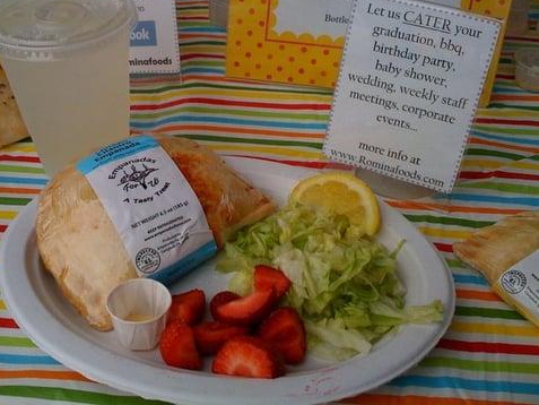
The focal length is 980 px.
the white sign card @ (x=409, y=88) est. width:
11 centimetres.
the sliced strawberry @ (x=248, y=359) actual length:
4 centimetres.
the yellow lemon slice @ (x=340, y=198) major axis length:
5 centimetres.
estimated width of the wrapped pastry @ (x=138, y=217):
9 centimetres.
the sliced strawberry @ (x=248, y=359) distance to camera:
52 centimetres.
